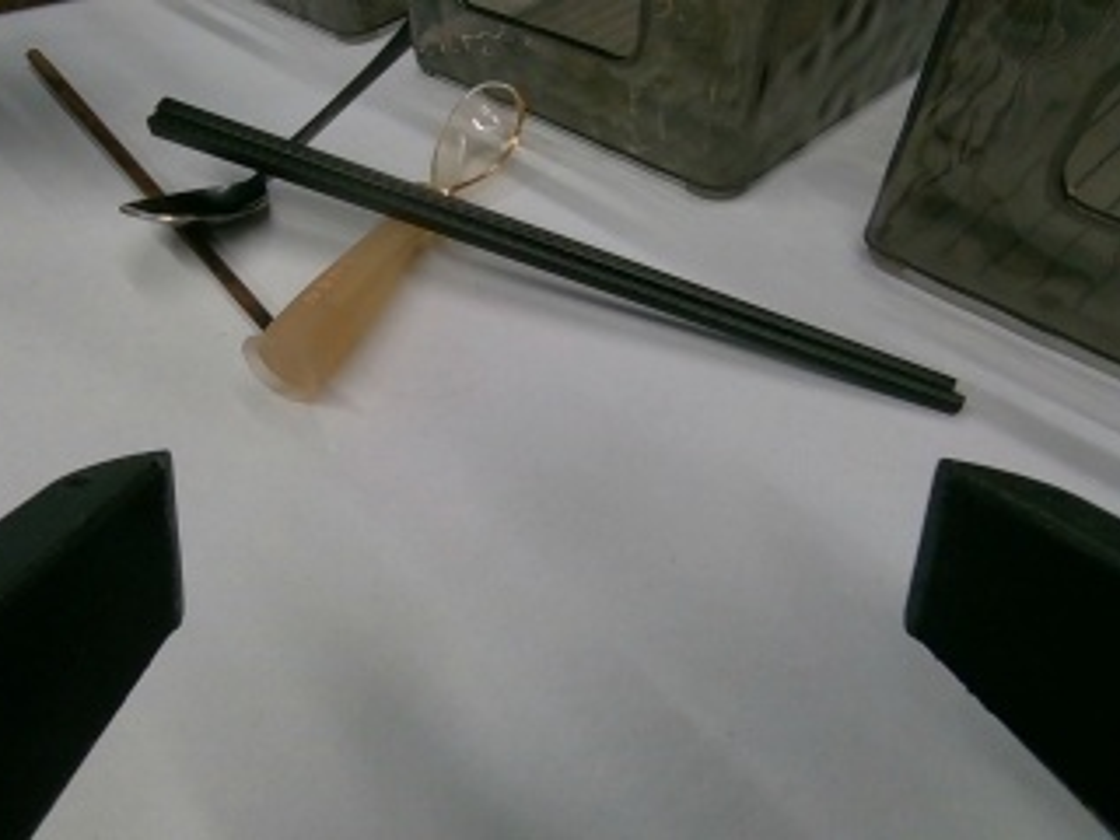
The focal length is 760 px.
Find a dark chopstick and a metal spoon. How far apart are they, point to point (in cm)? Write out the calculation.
Dark chopstick: pixel (183, 124), depth ~ 23.2 cm
Metal spoon: pixel (215, 204), depth ~ 23.3 cm
Gap across the image ~ 2.6 cm
Depth gap = 23.3 - 23.2 = 0.1 cm
Distance = sqrt(gap across the image**2 + depth gap**2) = sqrt(2.6**2 + 0.1**2) = 2.6 cm
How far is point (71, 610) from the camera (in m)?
0.068
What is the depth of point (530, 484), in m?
0.164
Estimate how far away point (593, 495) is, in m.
0.160
